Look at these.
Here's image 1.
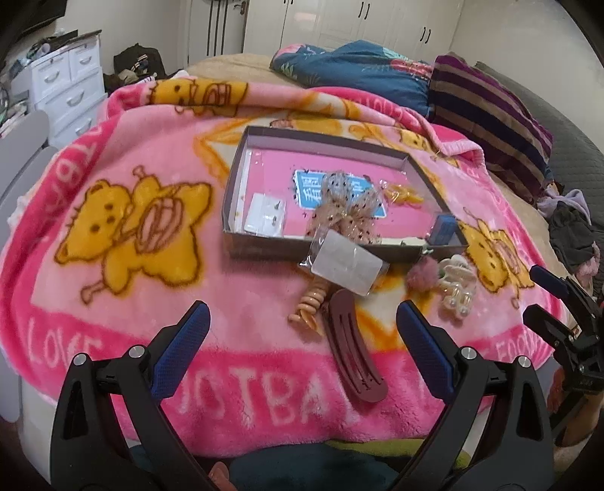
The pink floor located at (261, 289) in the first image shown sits 8.3 inches from the camera.
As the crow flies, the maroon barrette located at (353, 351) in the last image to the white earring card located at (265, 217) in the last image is 6.4 inches.
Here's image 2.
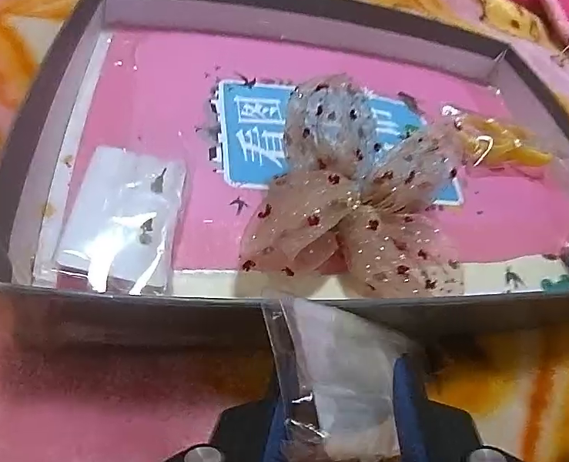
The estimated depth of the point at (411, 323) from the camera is 6.0 inches.
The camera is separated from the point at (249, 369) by 6.1 inches.
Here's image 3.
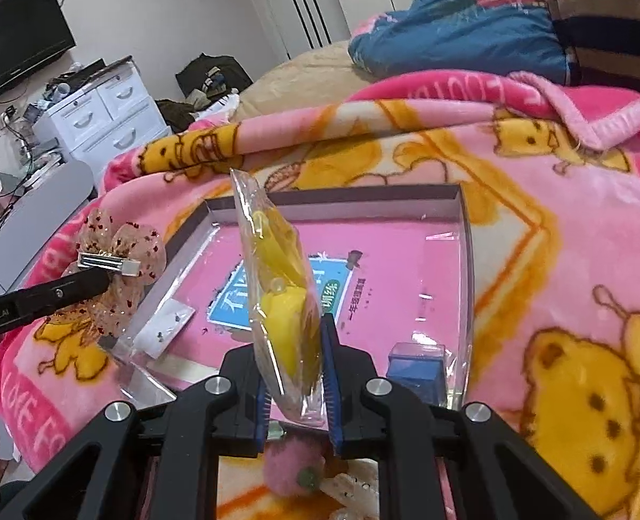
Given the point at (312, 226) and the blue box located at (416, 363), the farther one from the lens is the point at (312, 226).
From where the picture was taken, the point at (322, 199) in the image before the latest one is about 6.7 inches away.
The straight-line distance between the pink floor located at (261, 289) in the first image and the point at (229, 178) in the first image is 4.9 inches.
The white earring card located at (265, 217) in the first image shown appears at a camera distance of 9.8 inches.
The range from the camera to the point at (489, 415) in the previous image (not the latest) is 6.4 inches.
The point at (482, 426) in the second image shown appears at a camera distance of 6.2 inches.
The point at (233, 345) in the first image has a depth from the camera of 6.7 inches.
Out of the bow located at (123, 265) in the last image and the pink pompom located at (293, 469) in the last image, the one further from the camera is the bow.
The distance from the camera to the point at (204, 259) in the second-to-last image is 7.0 inches.
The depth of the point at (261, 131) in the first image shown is 13.5 inches.
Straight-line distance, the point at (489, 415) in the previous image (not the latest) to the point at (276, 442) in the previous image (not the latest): 4.6 inches.
